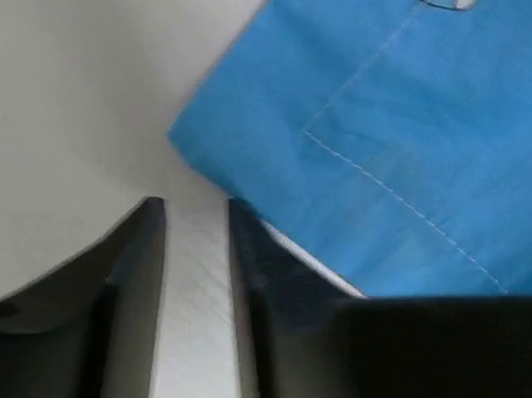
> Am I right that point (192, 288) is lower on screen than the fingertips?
Yes.
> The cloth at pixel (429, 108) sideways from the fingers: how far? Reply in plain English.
The lateral offset of the cloth from the gripper fingertips is 60 mm to the right.
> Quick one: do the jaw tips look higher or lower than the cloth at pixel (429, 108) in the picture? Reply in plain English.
The jaw tips are lower in the picture.
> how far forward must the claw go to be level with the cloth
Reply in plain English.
The approach-axis offset between the TCP and the cloth is 11 mm.
